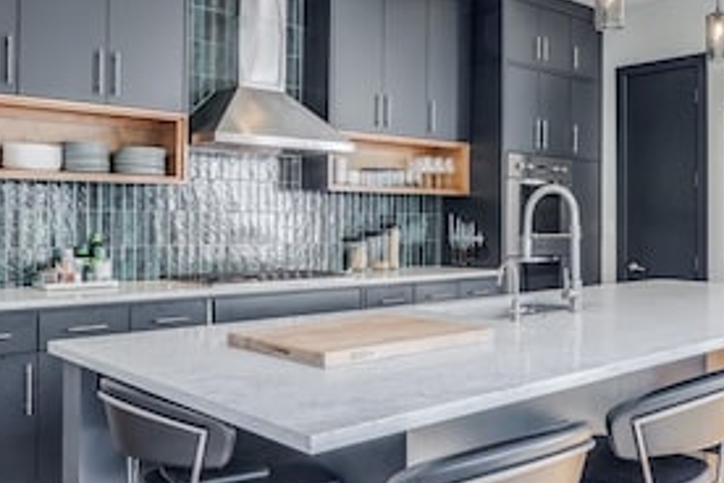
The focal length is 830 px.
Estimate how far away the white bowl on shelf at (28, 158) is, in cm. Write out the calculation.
Edge pixels: (1, 154), (62, 158)
True size ≈ 27.4 cm
Apparent size = √((62 - 1)² + (158 - 154)²) = 61 px
Depth = focal length · true size / apparent size = 830 · 27.4 / 61 = 372.8 cm
